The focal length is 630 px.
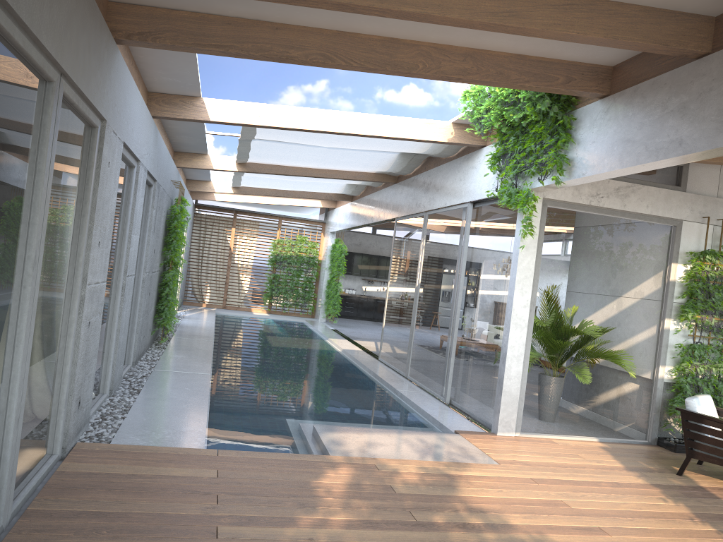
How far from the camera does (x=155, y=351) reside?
9.72 metres

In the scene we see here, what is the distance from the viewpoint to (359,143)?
881 centimetres

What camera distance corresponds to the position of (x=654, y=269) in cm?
730

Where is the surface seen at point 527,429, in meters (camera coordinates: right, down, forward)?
(1.85, 1.77, 6.98)

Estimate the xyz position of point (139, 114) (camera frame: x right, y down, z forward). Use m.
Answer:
(-2.16, -1.52, 6.10)

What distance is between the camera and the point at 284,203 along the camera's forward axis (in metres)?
18.4

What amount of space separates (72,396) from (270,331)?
1070 cm

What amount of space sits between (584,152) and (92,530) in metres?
4.96

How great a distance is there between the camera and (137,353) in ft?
27.6

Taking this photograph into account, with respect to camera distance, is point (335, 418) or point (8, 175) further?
point (335, 418)

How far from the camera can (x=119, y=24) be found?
4648 mm

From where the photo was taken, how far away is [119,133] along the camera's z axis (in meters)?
5.17

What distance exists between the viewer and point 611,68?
5.56 metres

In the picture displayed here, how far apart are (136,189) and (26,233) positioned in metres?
3.40

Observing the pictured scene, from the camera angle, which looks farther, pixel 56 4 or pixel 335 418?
pixel 335 418

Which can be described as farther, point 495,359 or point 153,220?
point 153,220

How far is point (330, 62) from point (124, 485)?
3463 millimetres

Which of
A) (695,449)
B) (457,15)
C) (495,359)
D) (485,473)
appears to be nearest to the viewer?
(457,15)

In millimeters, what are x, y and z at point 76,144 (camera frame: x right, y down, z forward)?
(-1865, -829, 4098)

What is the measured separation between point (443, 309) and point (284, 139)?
10.8 ft

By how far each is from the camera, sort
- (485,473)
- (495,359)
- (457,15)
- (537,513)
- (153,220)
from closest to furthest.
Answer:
(457,15), (537,513), (485,473), (495,359), (153,220)

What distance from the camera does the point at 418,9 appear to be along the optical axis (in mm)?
3929

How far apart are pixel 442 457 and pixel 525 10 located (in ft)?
12.5
